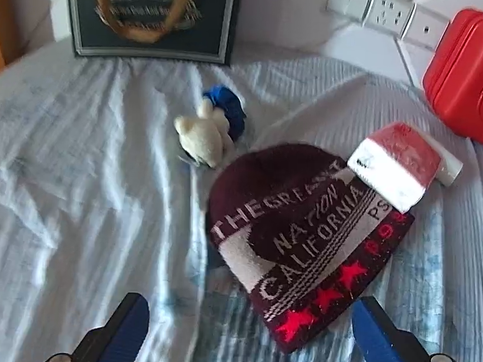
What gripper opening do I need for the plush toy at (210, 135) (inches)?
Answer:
2.3 inches
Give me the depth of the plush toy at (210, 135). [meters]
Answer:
0.303 meters
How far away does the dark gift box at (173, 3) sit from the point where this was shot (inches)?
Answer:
14.0 inches
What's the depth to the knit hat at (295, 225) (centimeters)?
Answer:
27.7 centimeters
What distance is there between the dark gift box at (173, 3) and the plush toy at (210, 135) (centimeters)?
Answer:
23.0 centimeters
